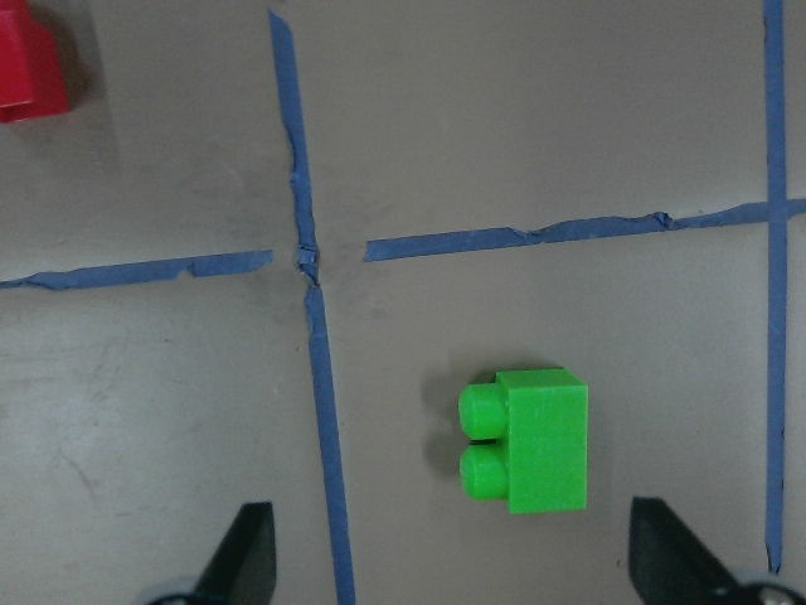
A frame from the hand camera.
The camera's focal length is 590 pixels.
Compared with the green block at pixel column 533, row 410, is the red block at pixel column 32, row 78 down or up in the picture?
Up

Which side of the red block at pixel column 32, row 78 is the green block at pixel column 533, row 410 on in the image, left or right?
Right

